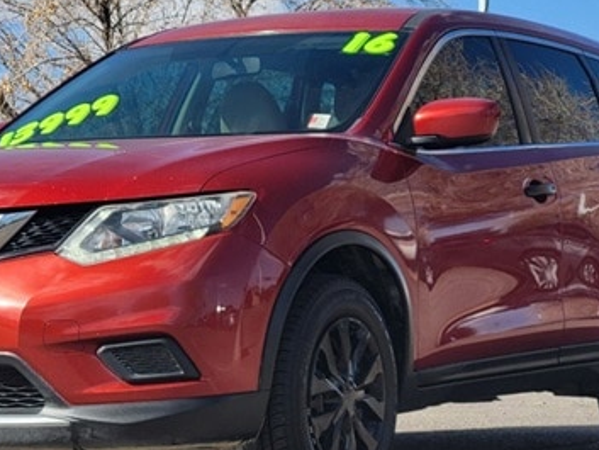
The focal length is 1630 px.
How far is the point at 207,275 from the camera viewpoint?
4.96 meters

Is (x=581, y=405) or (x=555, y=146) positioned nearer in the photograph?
(x=555, y=146)

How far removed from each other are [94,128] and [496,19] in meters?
1.91

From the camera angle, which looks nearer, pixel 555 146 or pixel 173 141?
pixel 173 141

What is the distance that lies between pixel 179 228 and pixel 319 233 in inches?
22.7

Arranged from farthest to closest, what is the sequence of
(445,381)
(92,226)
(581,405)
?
(581,405) → (445,381) → (92,226)

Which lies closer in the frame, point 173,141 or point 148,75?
point 173,141

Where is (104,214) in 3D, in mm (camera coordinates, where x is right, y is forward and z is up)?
(-596, 4969, 31)

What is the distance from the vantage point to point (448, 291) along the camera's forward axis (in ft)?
19.8

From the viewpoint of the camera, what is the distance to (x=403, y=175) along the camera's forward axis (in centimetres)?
587

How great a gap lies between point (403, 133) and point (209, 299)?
1362 millimetres

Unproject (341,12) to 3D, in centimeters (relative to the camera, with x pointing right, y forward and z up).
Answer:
(17, 673, 87)

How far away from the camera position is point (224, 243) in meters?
5.02

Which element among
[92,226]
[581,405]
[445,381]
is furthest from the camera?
[581,405]

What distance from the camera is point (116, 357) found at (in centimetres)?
497

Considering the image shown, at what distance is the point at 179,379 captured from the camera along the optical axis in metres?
4.99

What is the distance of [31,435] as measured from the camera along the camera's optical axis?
4975 mm

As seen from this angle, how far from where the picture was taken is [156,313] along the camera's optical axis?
4905 millimetres

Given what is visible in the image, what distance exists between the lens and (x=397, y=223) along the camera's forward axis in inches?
227

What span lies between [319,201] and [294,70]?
106 cm

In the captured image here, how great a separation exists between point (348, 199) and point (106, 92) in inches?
59.6

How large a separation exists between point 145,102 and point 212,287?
166 centimetres

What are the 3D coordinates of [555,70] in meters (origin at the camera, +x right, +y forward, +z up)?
(1.16, 7.45, 0.70)
